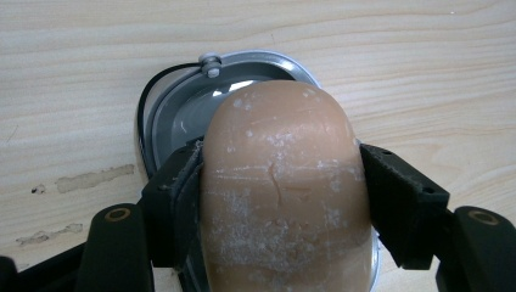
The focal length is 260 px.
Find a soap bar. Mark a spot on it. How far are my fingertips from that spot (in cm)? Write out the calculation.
Where the fingertips would meet: pixel (282, 161), depth ≈ 11.2 cm
Soap bar: pixel (285, 222), depth ≈ 7.4 cm
Ahead = object depth - fingertip depth = 7.4 - 11.2 = -3.8 cm
Right of the fingertips ≈ -0.3 cm
Down from the fingertips ≈ 1.5 cm
Straight-line distance = √(ahead² + right² + down²) = √((-3.8)² + (-0.3)² + 1.5²) = 4.1 cm
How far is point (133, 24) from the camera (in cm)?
16.3
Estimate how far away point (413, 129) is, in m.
0.19
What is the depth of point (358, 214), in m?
0.08
